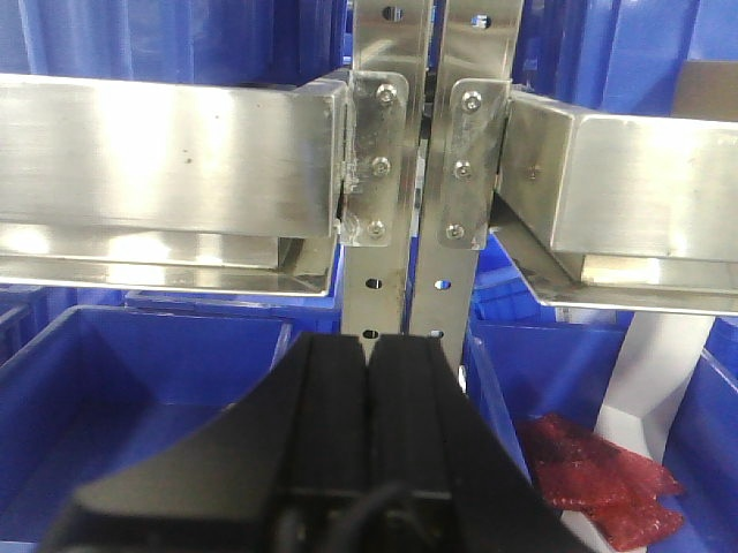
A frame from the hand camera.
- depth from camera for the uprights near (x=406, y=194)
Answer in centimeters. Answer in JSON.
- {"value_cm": 41.3}
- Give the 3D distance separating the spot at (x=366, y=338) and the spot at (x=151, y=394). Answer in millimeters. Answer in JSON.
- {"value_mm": 645}
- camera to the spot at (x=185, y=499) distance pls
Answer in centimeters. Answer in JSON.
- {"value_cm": 6.1}
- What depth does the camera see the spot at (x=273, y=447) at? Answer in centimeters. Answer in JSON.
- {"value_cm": 7.6}
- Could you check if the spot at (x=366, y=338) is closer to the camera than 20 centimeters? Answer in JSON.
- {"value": false}
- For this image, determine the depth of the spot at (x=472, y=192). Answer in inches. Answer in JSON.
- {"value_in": 16.1}
